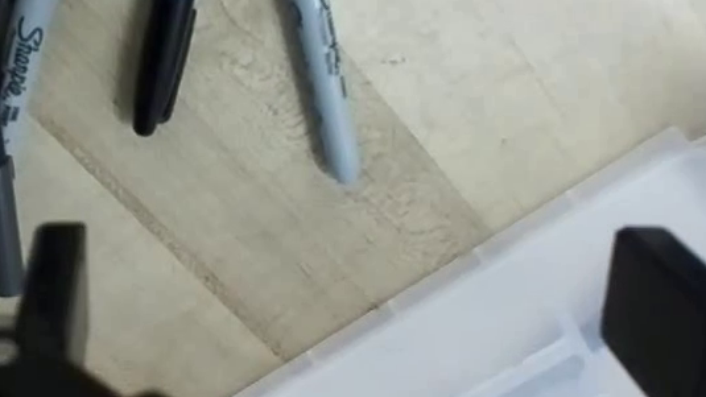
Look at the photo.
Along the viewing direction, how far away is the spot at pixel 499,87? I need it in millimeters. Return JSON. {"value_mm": 328}
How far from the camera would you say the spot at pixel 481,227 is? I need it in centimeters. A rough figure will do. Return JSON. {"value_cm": 36}
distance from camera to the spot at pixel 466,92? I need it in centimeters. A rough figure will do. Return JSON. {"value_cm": 33}
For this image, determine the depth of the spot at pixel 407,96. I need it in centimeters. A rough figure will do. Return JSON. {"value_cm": 32}
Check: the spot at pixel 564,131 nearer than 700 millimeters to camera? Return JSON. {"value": true}
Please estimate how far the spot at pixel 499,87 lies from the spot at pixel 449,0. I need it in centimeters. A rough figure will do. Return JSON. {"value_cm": 4}
